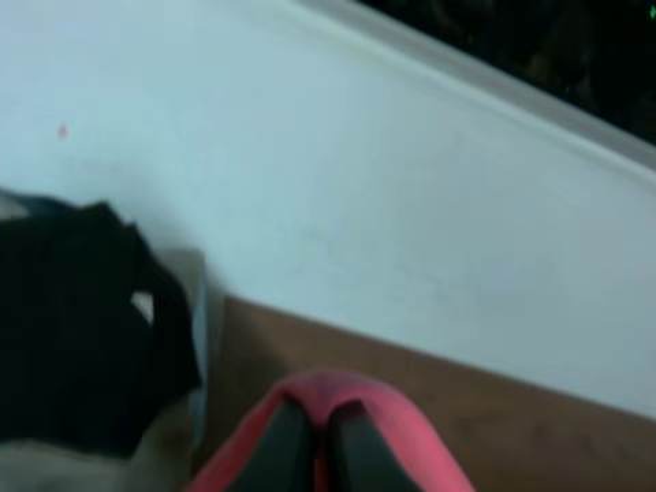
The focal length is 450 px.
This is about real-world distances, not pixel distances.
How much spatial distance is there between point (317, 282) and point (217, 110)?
25.4 centimetres

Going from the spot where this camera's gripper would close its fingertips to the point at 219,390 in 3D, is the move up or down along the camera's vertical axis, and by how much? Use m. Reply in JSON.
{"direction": "down", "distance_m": 0.130}

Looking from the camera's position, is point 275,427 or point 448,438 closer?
point 275,427

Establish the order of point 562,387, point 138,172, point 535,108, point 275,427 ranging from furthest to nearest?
1. point 562,387
2. point 138,172
3. point 535,108
4. point 275,427

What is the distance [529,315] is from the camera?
0.61m

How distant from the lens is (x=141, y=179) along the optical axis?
1.568 ft

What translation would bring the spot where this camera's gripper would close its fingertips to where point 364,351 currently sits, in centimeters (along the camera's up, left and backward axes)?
(-11.5, -5.3, -53.0)

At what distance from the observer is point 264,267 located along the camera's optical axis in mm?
562

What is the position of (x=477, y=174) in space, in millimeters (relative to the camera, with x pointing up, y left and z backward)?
(74, -155, -464)

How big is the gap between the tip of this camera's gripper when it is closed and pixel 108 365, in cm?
33.2

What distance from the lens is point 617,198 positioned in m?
0.48

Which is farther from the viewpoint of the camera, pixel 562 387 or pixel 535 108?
pixel 562 387

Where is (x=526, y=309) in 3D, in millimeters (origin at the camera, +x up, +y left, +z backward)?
(-86, -269, -603)

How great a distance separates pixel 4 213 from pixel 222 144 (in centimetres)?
22.3

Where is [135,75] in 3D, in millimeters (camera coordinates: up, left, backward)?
(156, 176, -402)

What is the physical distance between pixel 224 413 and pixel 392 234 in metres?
0.28

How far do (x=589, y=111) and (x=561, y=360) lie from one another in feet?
1.19

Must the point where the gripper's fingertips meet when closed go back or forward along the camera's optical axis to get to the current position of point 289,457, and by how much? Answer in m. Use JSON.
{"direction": "back", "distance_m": 0.033}

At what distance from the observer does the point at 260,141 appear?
444 millimetres

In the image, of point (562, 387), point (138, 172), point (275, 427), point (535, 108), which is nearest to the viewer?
point (275, 427)

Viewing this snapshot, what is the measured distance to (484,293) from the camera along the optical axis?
1.917 feet

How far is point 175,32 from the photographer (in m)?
0.38

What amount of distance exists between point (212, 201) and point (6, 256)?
20.0 cm

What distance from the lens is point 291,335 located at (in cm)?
59.4

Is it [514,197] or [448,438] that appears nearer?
[514,197]

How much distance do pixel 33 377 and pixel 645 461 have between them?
0.86 metres

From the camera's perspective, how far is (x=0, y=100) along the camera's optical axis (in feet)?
1.38
